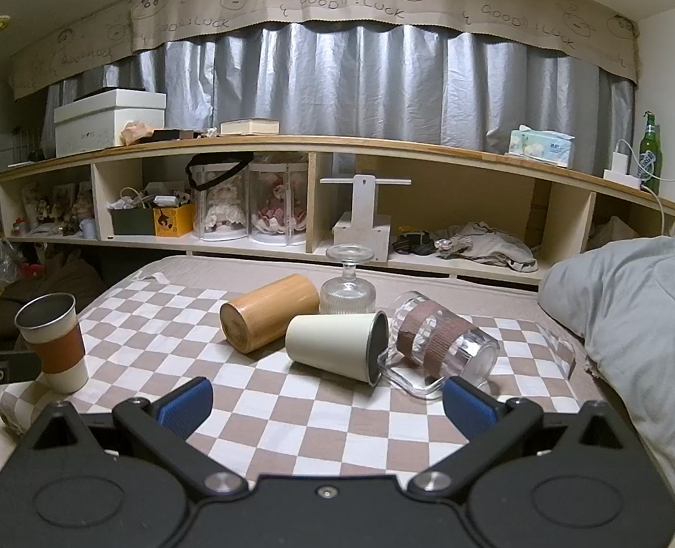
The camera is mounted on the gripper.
Q: Give me the depth of the spot at pixel 479,145. Report lengths in inches. Digits only.
A: 39.5
Q: Looking at this photo, what's the depth of the spot at pixel 49,230? Report lengths in inches. Digits only.
A: 41.8
Q: Camera-to-spot at pixel 149,325 range? Report lengths in inches. Digits only.
A: 19.0
Q: How far is the spot at pixel 333,113 away from the spot at pixel 49,230? Report lengths in inches. Digits only.
A: 45.9
Q: What distance is the spot at pixel 119,168 from the camera at? Report lengths in inches. Digits only.
A: 39.2
